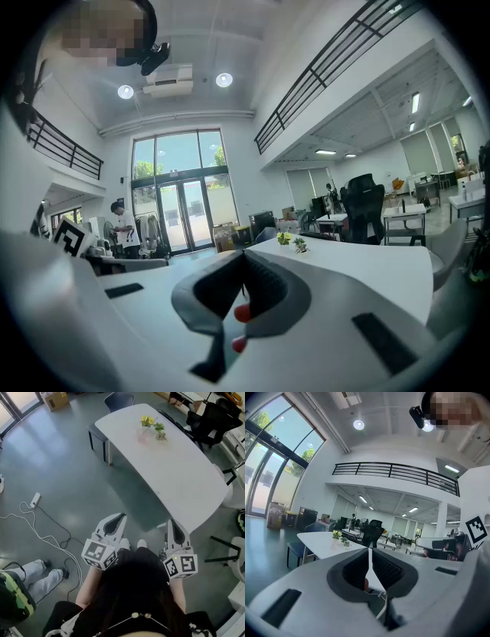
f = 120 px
Operator: Looking from the camera, how much further away is pixel (233,192) than pixel (298,99)? In centimetres, please. Format: JSON
Robot: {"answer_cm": 185}
Operator: Looking from the camera, how much further away is pixel (283,209) than pixel (291,96)? In centimetres, please. Format: JSON
Robot: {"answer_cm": 191}
Operator: Looking from the camera, how much further away is pixel (250,118) than pixel (208,253)? In centimetres, please. Format: JSON
Robot: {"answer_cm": 136}
